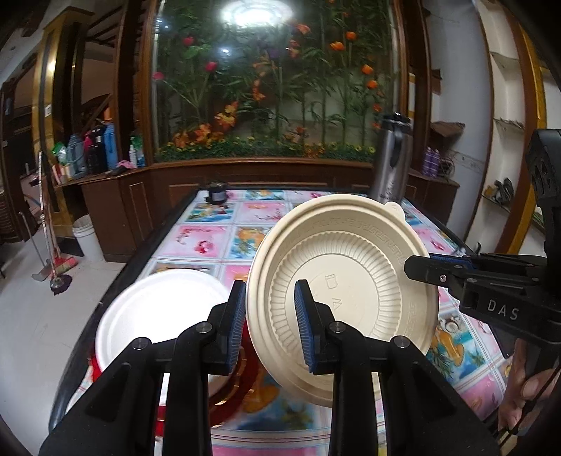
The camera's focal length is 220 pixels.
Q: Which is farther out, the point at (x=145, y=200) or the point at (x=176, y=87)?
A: The point at (x=145, y=200) is further away.
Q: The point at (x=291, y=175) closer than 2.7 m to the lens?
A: yes
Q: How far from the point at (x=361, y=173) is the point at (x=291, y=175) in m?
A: Best guess: 0.499 m.
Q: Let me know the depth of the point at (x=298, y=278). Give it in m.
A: I'd say 0.157 m.
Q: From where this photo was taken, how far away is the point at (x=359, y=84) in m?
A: It's 1.172 m away.
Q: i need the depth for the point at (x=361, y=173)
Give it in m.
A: Roughly 1.385 m.
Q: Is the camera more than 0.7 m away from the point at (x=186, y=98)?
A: yes
